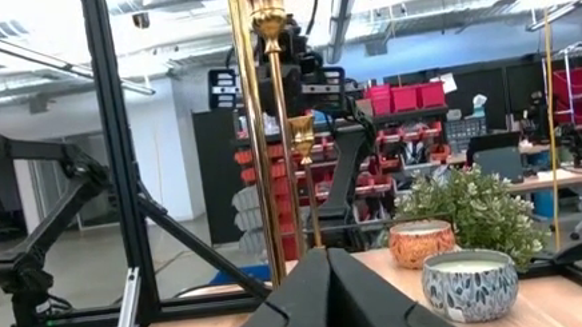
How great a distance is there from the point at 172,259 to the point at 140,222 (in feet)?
13.481

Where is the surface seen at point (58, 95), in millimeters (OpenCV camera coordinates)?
(-2848, -827, 5288)

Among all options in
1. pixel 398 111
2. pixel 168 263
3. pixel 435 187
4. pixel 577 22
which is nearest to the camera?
pixel 435 187

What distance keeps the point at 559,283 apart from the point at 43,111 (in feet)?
19.077

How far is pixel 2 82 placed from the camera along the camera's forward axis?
522.0 cm

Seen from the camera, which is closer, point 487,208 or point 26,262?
point 487,208

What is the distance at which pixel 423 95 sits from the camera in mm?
2357

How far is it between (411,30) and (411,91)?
310.2 centimetres

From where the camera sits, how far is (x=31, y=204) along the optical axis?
17.419 feet

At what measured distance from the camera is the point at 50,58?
16.367ft

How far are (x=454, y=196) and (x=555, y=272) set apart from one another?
1.063ft

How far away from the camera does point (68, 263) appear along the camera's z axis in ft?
16.248

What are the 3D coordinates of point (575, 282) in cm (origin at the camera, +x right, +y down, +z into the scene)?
(45.3, 18.9, 68.2)

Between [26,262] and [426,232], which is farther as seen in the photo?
[26,262]

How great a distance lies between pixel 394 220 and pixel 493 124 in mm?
4929

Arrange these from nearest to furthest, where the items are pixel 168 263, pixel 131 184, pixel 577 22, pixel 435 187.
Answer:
pixel 435 187
pixel 131 184
pixel 168 263
pixel 577 22

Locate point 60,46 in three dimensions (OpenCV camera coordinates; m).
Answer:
(-2.592, -1.316, 4.900)

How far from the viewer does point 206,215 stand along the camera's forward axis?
5.100 meters

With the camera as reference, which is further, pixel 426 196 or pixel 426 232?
pixel 426 196

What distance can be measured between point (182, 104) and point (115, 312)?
15.471ft

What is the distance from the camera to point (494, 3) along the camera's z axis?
4997 mm

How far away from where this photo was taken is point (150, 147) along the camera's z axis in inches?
207.60

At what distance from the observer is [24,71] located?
5.062m
